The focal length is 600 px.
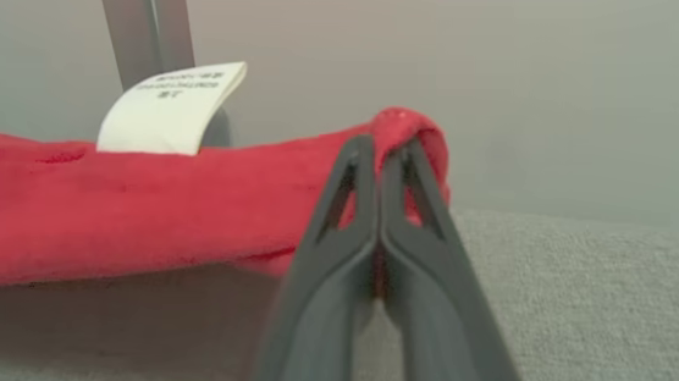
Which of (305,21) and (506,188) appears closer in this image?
(305,21)

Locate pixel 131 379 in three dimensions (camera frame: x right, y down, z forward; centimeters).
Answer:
(-6.1, 5.5, 18.8)

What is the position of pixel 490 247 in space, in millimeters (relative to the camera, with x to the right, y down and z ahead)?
(61, 23, 249)

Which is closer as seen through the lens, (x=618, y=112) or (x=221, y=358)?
(x=221, y=358)

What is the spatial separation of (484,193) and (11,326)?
436mm

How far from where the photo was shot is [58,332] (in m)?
0.201

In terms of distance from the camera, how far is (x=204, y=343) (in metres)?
0.199

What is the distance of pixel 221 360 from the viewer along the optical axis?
193mm

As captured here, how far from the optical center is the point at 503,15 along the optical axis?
1.496 ft

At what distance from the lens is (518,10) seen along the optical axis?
451 mm

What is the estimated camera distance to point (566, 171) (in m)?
0.536

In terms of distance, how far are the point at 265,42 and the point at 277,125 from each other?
0.084 metres

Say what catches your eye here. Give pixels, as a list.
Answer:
- white label (172, 109)

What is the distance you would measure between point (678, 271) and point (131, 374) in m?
0.202

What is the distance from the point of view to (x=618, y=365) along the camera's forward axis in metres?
0.198

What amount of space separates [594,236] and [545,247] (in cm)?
2.5

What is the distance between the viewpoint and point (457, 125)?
1.721 feet
